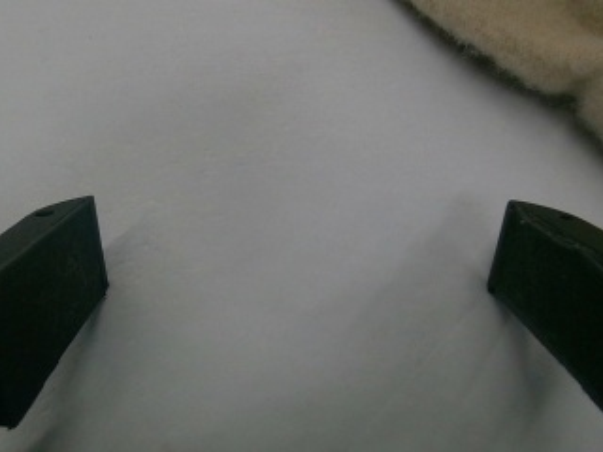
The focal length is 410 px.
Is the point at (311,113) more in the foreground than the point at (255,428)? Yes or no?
no
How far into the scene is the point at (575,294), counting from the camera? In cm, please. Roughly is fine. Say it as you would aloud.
seven centimetres
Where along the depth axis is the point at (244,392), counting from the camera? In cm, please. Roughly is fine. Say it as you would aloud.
nine centimetres
